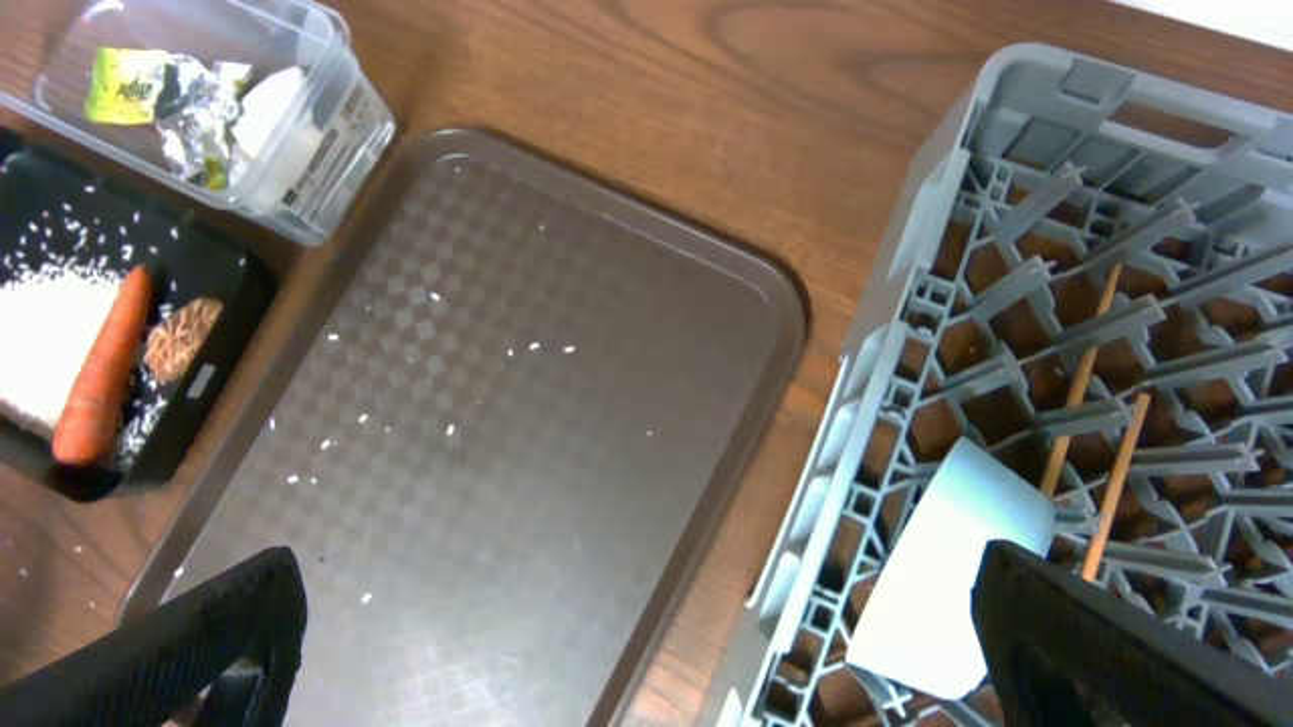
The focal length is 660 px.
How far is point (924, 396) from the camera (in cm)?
38.6
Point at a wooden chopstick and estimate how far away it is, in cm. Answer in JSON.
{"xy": [1106, 526], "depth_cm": 35.3}
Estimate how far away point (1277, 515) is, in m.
0.351
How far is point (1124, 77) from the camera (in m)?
0.323
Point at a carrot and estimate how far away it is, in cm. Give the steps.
Location: (87, 425)
Edge pixels: (75, 465), (134, 270)
Apparent size = sqrt((134 - 75)^2 + (465 - 270)^2) = 204 px
Real size: about 13.2 cm
Distance from the camera = focal length * real size / apparent size = 660 * 13.2 / 204 = 42.7 cm
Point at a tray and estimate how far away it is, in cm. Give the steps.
Location: (487, 475)
Edge pixels: (300, 368), (685, 577)
Apparent size = sqrt((685 - 300)^2 + (577 - 368)^2) = 438 px
Real size: about 28.3 cm
Distance from the camera = focal length * real size / apparent size = 660 * 28.3 / 438 = 42.6 cm
